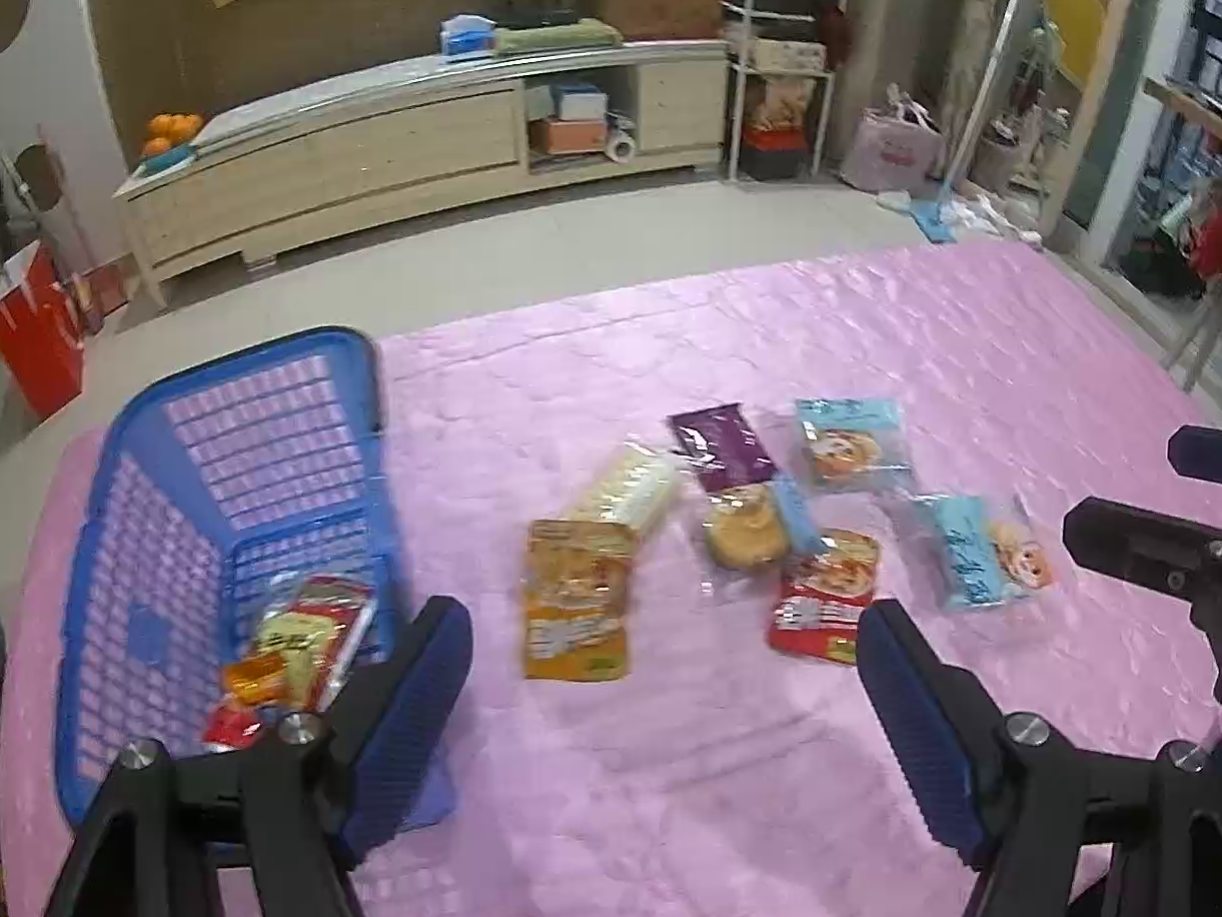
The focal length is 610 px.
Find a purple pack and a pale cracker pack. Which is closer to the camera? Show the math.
Purple pack: pixel (721, 443), depth ≈ 41.1 cm
Pale cracker pack: pixel (631, 488), depth ≈ 37.3 cm
Comparison: 37.3 < 41.1
Closer to the camera: pale cracker pack
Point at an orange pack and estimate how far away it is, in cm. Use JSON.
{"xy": [575, 597], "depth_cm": 32.2}
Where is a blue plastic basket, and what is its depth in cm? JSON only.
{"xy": [231, 386], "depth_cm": 28.8}
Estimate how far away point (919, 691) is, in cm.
8.1
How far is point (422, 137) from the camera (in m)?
1.317
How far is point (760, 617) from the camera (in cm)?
33.2
